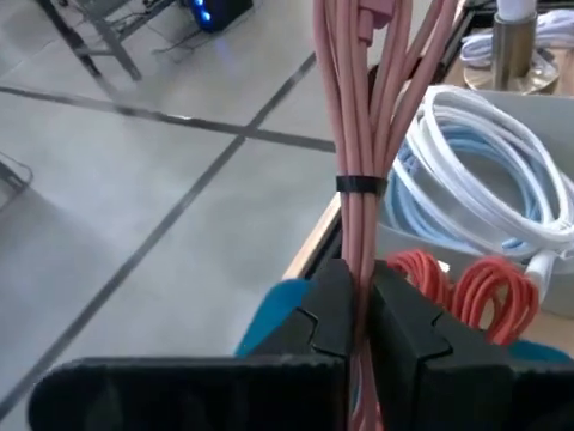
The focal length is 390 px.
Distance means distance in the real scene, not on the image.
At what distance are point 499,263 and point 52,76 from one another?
4.237 meters

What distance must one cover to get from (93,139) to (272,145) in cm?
135.7

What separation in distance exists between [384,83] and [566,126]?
0.850ft

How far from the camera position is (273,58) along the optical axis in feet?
8.414

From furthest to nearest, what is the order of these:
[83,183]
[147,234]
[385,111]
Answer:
[83,183] → [147,234] → [385,111]

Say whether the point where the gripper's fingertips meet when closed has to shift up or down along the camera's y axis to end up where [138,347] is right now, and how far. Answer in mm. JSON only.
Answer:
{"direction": "down", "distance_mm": 453}

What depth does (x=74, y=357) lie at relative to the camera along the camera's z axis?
1.509 m

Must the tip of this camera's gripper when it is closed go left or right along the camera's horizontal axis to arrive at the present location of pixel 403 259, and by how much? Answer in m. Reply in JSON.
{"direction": "right", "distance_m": 0.045}

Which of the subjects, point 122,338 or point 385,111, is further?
point 122,338

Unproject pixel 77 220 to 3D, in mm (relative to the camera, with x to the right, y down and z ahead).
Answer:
(-1064, 28, 2072)

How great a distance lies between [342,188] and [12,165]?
3211mm

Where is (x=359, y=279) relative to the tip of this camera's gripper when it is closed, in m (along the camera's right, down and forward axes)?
(-0.003, -0.005, -0.016)

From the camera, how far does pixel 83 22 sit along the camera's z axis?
124.62 inches

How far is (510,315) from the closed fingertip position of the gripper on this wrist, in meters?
0.118

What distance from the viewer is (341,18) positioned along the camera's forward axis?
0.287 feet

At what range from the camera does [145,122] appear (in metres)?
2.533

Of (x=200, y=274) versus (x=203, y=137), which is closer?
(x=200, y=274)

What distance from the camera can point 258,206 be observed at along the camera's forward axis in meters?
1.678

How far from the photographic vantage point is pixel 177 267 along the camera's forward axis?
1.613 meters

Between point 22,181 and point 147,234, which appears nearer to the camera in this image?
point 147,234

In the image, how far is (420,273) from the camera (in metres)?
0.201

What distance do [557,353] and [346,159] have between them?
0.564 ft

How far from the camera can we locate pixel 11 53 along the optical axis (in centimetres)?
419.4

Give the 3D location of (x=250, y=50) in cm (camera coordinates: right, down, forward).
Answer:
(-24.9, -114.8, 274.1)

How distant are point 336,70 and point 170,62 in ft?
10.729

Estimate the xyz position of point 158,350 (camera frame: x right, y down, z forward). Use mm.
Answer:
(-446, 471, 1394)

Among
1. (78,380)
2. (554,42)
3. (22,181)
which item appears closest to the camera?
(78,380)
